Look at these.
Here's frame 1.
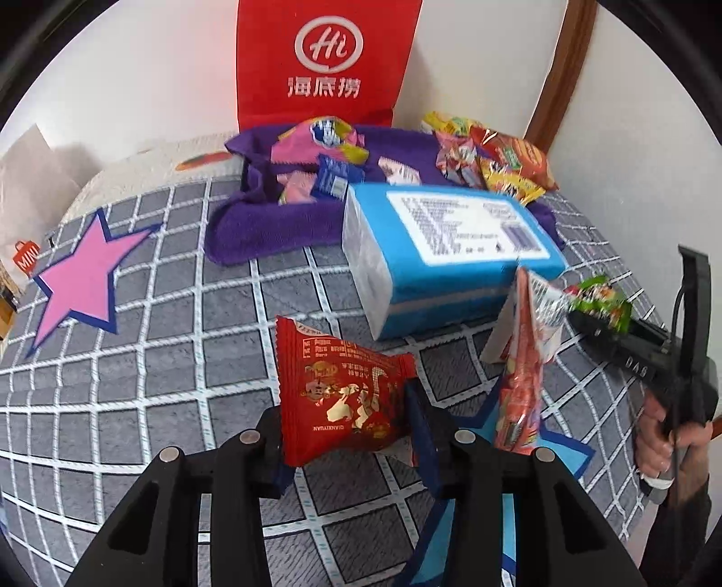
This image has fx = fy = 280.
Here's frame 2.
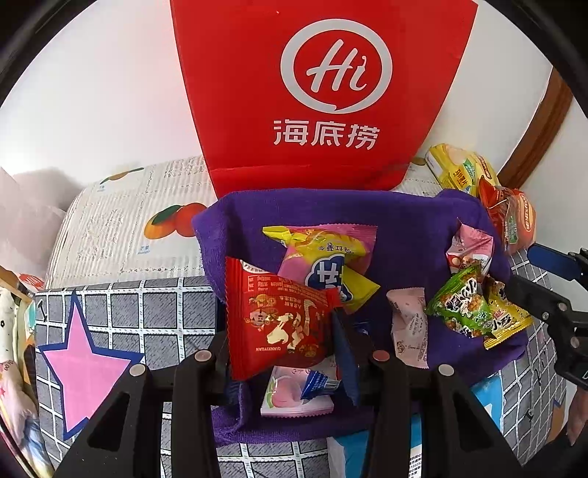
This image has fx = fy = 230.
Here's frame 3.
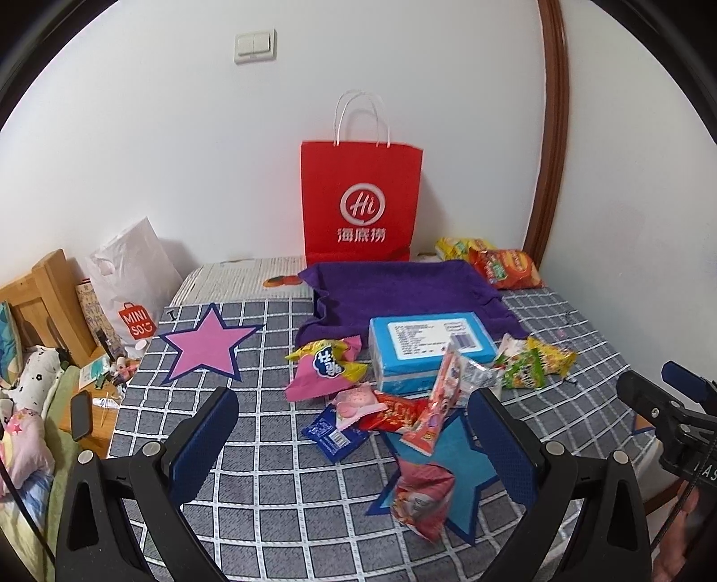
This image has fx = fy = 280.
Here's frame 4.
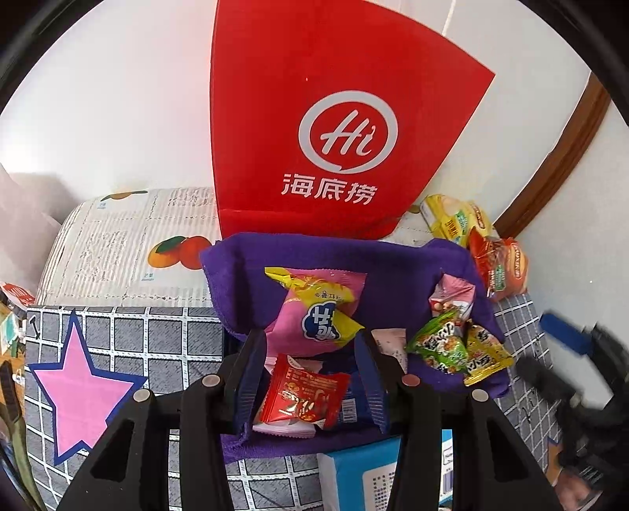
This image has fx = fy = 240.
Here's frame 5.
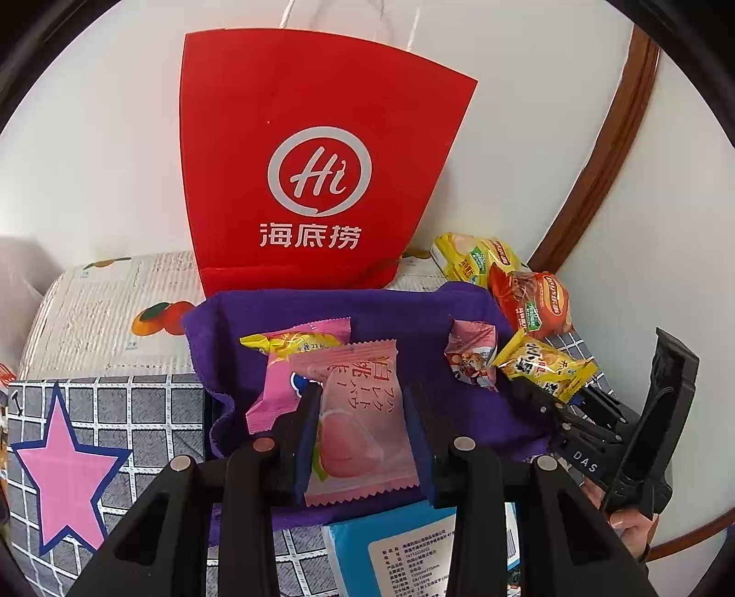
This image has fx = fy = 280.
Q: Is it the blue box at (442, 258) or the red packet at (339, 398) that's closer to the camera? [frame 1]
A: The red packet
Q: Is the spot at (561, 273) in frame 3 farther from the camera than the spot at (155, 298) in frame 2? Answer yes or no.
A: Yes
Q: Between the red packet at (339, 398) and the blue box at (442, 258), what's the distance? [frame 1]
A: 91 millimetres
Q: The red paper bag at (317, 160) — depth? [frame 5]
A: 191 millimetres
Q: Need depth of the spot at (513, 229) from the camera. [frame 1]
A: 168 millimetres
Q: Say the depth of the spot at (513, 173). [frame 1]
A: 258 millimetres
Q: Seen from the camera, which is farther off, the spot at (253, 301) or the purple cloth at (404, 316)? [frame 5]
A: The purple cloth at (404, 316)
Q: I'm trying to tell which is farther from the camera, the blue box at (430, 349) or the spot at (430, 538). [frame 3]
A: The blue box at (430, 349)
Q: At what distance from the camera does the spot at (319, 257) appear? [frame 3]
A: 554 millimetres
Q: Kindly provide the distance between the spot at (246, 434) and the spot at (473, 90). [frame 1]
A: 670 millimetres
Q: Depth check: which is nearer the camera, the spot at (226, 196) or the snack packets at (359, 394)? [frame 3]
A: The snack packets at (359, 394)
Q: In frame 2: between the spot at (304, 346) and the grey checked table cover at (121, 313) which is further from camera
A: The grey checked table cover at (121, 313)
